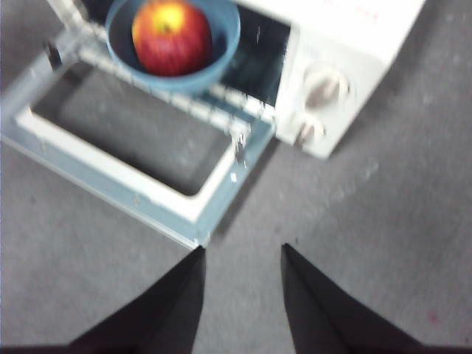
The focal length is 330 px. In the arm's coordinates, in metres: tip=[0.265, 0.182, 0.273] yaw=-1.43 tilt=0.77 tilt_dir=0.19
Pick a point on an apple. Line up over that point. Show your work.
Apple: pixel (170, 37)
Spot straight below the gripper: (251, 295)
Offset right in the picture ≈ -0.070 m
Offset up in the picture ≈ 0.206 m
Picture right, in the arm's axes = (cos(yaw), sin(yaw)) = (cos(-1.43), sin(-1.43)) = (0.140, -0.990)
Picture up, in the arm's axes = (-sin(yaw), cos(yaw)) = (0.990, 0.140)
Move = offset right × picture right + offset up × picture up = -0.070 × (0.140, -0.990) + 0.206 × (0.990, 0.140) = (0.194, 0.098) m
New position = tip + move = (0.265, 0.182) + (0.194, 0.098) = (0.459, 0.280) m
Length of the move = √(0.194² + 0.098²) = 0.217 m
Already lined up (within 0.02 m)? 0.217 ≥ 0.02, so no
